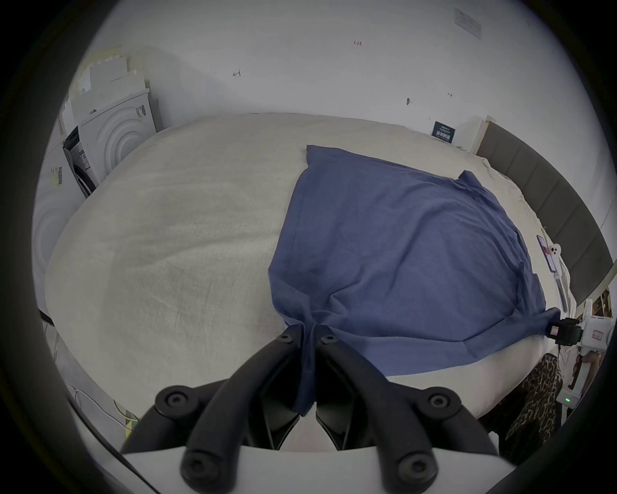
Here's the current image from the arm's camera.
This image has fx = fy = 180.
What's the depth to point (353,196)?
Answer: 0.303 m.
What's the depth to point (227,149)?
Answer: 0.425 m.
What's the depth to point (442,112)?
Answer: 0.715 m.
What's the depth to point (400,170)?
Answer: 0.383 m.
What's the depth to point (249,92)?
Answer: 0.752 m.
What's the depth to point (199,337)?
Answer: 0.157 m.
